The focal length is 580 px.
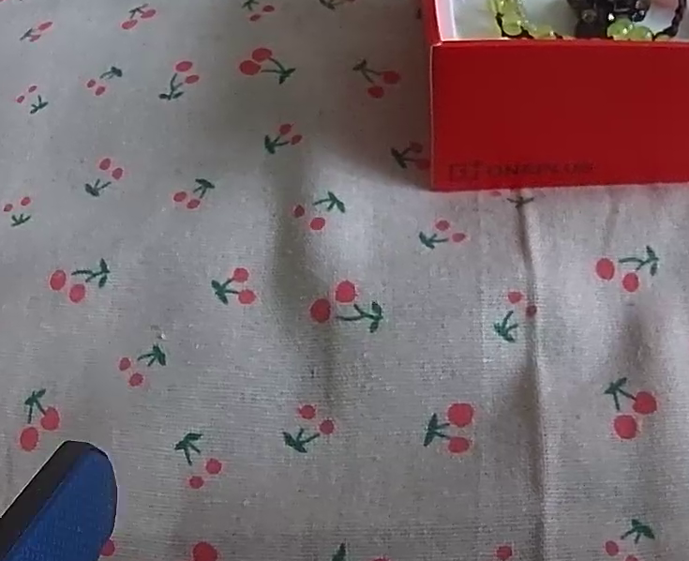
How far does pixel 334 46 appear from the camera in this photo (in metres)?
0.225

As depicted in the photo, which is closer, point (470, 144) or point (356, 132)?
point (470, 144)

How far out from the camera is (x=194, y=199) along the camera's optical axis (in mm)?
203

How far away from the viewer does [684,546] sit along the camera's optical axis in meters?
0.142

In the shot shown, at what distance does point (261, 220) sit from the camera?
0.197 m

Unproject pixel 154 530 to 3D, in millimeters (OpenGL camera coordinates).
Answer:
(-49, -63, -162)

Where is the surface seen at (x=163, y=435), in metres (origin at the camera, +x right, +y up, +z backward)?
(-0.048, -0.041, -0.173)

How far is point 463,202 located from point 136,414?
0.109 meters

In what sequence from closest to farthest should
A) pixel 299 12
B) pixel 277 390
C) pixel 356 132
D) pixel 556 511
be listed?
pixel 556 511 → pixel 277 390 → pixel 356 132 → pixel 299 12

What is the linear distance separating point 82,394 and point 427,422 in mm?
94

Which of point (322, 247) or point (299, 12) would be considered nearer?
point (322, 247)

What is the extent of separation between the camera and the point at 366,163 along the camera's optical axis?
20.2 centimetres

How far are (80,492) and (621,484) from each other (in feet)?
0.396

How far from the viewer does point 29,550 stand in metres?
0.084

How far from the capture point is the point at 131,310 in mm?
189

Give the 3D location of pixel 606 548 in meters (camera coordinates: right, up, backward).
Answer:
(0.059, -0.064, -0.145)

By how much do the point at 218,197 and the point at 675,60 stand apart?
132 millimetres

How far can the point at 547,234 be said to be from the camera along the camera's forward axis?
0.186 m

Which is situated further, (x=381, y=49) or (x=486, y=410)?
(x=381, y=49)

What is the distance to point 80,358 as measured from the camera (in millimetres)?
185

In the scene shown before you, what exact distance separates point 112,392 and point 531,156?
132mm

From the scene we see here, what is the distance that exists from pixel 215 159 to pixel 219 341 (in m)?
0.059

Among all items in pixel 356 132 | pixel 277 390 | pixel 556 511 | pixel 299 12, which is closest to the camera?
pixel 556 511
